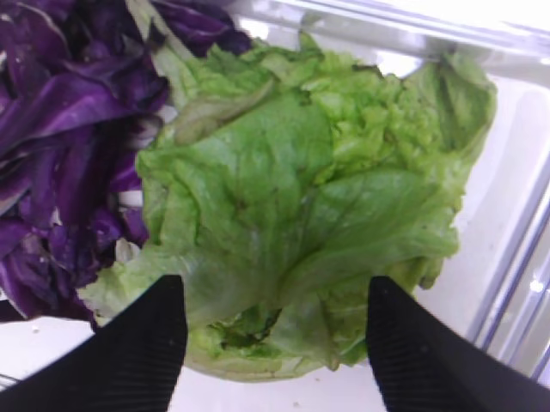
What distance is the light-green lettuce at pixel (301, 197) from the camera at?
123 millimetres
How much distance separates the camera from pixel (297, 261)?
129 millimetres
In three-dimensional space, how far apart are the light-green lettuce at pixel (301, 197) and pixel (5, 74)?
106 millimetres
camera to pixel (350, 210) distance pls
128 millimetres
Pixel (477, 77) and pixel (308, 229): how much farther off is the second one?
20 millimetres
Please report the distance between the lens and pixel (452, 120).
124 millimetres
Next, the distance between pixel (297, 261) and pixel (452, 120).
62 millimetres
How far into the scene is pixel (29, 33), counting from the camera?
122 millimetres
